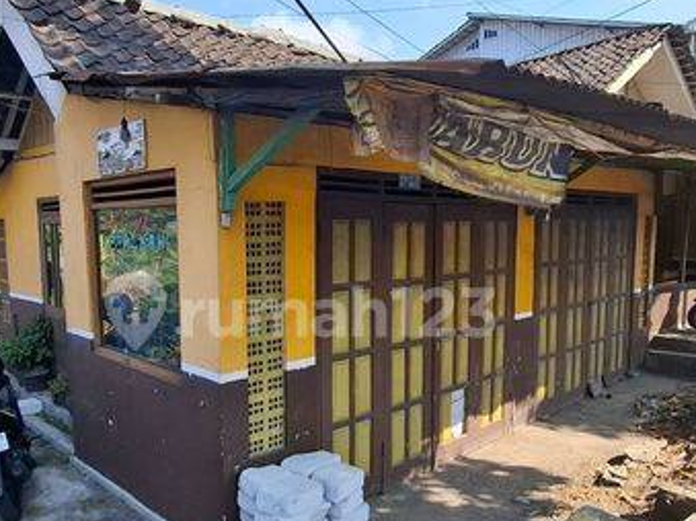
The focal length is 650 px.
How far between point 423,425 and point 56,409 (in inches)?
161

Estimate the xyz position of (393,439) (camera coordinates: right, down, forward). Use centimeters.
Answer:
(37, 154, 544)

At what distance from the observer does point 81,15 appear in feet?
16.4

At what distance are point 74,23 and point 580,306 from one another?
20.7 ft

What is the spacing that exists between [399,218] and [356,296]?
776 millimetres

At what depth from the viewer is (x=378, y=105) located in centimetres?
318

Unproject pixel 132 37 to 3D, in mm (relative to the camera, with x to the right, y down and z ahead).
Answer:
(-1635, -1663, 4899)

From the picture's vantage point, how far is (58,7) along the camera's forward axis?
500 cm

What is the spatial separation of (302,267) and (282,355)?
62 centimetres

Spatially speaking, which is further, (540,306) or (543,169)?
(540,306)

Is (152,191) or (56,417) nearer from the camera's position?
(152,191)

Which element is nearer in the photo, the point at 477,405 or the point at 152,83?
the point at 152,83

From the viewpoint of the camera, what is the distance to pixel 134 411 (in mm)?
4781

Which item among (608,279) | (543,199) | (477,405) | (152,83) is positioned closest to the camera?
(152,83)

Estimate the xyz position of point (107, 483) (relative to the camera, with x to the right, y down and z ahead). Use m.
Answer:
(-2.05, 1.90, 5.23)

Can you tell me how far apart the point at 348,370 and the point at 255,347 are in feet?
3.30

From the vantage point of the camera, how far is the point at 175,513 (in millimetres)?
4477

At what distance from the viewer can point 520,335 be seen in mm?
6909

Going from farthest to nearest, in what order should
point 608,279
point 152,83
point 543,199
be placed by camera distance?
point 608,279 > point 543,199 > point 152,83

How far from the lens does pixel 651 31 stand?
33.7 ft

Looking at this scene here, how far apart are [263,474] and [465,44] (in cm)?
2048

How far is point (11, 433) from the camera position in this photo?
16.5 ft

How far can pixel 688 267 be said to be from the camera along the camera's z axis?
44.6 feet
